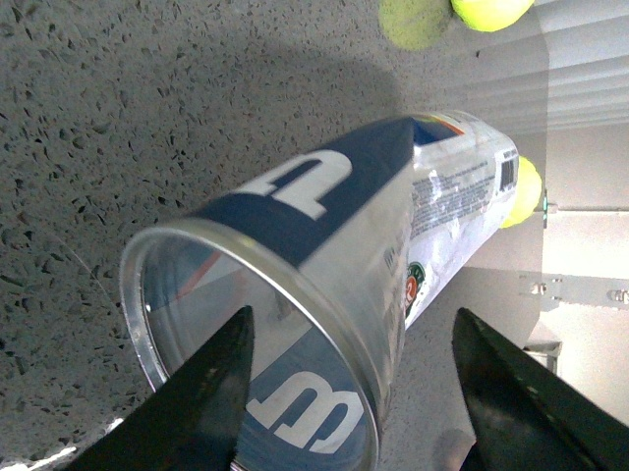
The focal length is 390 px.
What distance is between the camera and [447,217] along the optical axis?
0.549ft

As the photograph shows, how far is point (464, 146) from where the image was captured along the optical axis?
0.582 ft

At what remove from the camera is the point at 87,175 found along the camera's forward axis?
0.099 m

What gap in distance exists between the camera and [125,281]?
0.103 m

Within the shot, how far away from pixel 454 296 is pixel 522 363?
29.5 cm

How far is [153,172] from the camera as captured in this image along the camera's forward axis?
11.4 centimetres

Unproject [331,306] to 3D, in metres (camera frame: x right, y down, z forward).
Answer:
(0.003, 0.013, 0.077)

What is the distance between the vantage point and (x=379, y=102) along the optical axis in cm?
23.0

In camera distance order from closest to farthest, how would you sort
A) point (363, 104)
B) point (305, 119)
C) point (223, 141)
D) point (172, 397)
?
point (172, 397), point (223, 141), point (305, 119), point (363, 104)

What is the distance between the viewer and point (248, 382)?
3.70 inches

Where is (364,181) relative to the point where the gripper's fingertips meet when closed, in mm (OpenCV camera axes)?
(4, -37, 2)

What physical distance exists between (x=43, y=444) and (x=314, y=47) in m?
0.172

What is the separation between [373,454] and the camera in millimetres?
88

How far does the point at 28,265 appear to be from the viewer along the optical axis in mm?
90

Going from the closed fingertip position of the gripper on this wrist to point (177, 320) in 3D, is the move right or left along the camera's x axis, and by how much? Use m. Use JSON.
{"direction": "left", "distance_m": 0.049}

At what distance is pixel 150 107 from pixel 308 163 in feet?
0.162

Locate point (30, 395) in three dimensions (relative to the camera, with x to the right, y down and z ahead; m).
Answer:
(-0.067, 0.036, 0.091)

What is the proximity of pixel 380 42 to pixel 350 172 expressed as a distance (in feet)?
0.530

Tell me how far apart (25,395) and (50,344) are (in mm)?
12

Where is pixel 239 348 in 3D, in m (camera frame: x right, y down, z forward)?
(-0.016, 0.023, 0.083)

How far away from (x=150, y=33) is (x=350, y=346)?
0.103 m

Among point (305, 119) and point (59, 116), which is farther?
point (305, 119)

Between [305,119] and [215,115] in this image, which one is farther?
[305,119]

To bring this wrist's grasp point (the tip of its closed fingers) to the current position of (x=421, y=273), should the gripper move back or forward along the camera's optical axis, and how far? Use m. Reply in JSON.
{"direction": "forward", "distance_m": 0.056}

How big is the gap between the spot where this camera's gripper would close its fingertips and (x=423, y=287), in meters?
0.069

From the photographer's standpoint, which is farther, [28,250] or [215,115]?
[215,115]

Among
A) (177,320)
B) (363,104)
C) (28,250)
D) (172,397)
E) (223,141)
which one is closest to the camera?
(172,397)
